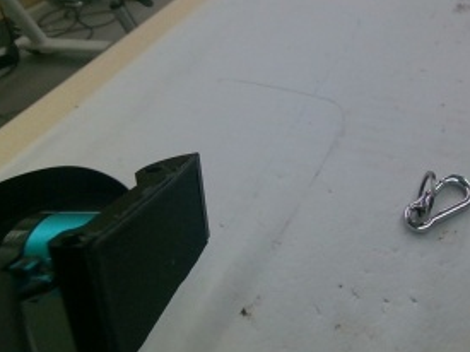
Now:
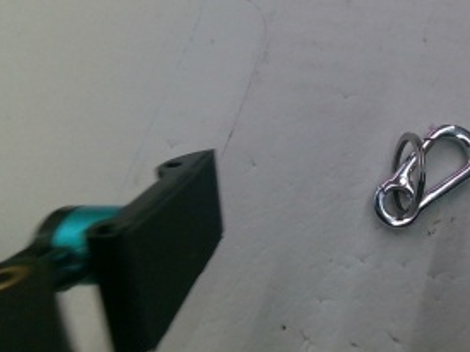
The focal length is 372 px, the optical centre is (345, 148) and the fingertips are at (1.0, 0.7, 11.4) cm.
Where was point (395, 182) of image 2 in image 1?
[419, 204]
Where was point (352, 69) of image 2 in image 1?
[396, 143]
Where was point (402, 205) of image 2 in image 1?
[423, 218]
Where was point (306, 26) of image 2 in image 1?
[369, 118]
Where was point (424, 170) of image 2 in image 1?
[438, 200]
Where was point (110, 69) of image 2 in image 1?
[245, 134]
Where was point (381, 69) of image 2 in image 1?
[415, 144]
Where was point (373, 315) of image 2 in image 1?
[399, 283]
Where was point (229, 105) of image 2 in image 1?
[317, 158]
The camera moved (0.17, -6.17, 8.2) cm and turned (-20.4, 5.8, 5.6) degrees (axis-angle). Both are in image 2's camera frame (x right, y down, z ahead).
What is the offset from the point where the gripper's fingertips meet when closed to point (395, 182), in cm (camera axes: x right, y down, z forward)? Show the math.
Match in image 1: (419, 204)
Lens distortion: small
Corrected for the turn = (419, 204) rotated by (20.4, -5.8, -5.6) degrees = (379, 65)
Parallax in y = 65 − 182 = -117 px
Pixels from centre = 65 − 148 = -83 px
Depth = (focal length × move down − pixels from centre × move ahead) ÷ parallax = (372 × (-6.17) − (-83) × 8.2) ÷ (-117) = (-2295.24 − (-680.6)) ÷ (-117) = -1614.64 ÷ (-117) = 13.8 cm
Right of the camera = (x − centre x) × depth ÷ focal length = (395 − 345) × 13.8 ÷ 372 = 1.9 cm
Down from the camera = (y − centre y) × depth ÷ focal length = (182 − 148) × 13.8 ÷ 372 = 1.3 cm
Offset = (right, down, depth) − fingertips = (1.9, 1.3, 13.8) − (1.0, 0.7, 11.4) = (0.9, 0.6, 2.4) cm
Would closing now pinch that exact spot? no
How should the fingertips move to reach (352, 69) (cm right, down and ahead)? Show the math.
Match in image 1: (396, 143)
Lens distortion: small
Corrected for the turn = (396, 143) rotated by (20.4, -5.8, -5.6) degrees = (352, 1)
Parallax in y = 1 − 69 = -68 px
Pixels from centre = 1 − 148 = -147 px
Depth = (focal length × move down − pixels from centre × move ahead) ÷ parallax = (372 × (-6.17) − (-147) × 8.2) ÷ (-68) = (-2295.24 − (-1205.4)) ÷ (-68) = -1089.84 ÷ (-68) = 16.0 cm
Right of the camera = (x − centre x) × depth ÷ focal length = (352 − 345) × 16.0 ÷ 372 = 0.3 cm
Down from the camera = (y − centre y) × depth ÷ focal length = (69 − 148) × 16.0 ÷ 372 = -3.4 cm
Offset = (right, down, depth) − fingertips = (0.3, -3.4, 16.0) − (1.0, 0.7, 11.4) = (-0.7, -4.1, 4.6) cm
Would closing now pinch that exact spot? no
